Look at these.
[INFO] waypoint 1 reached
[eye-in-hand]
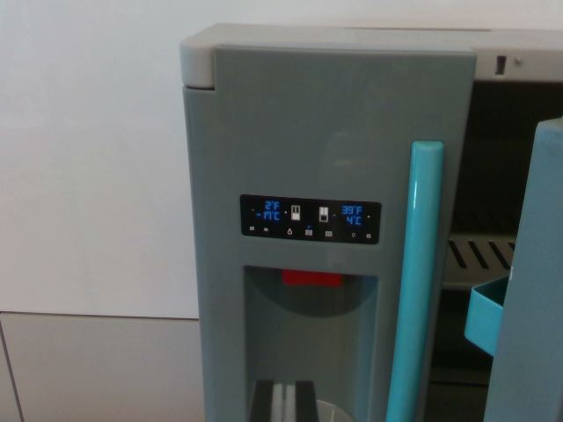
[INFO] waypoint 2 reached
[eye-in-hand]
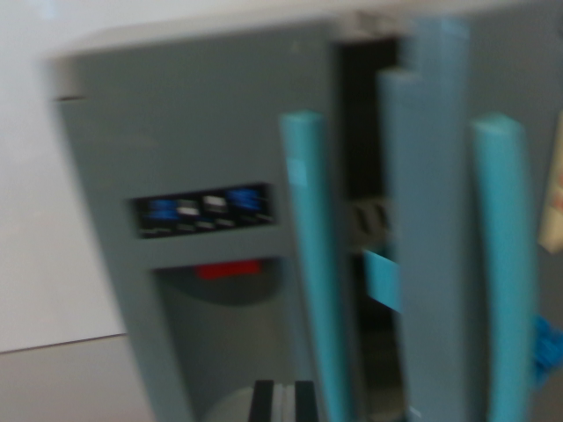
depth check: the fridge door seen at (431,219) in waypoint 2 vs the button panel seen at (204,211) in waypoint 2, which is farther The more distant is the button panel.
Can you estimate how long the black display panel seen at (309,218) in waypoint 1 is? That's around 0.089 meters.
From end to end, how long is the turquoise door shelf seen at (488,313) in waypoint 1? It comes to about 0.041 meters.
